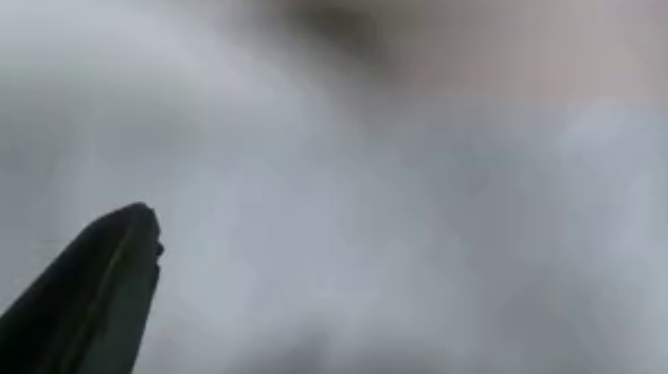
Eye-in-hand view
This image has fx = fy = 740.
How far away does the spot at <406, 285> sit from the point where this was shot? In meters, please. Answer: 0.718 meters
Need depth of the spot at <440, 171> from the camera. In meters, please. Answer: 0.707 meters
From the camera's point of view, is the spot at <568, 157> more than 1 meter away? Answer: no
Give the depth of the spot at <628, 48> relative to the camera. In meters, please. Answer: 0.577 meters
Tell me the distance from the viewpoint to the spot at <644, 216>. In meters, please. Answer: 0.633 meters
What distance is the spot at <498, 207> from the camera at? In meters, please. Answer: 0.683 meters
Estimate how far from the lens the spot at <536, 272> is. In meters, please. Answer: 0.669 meters
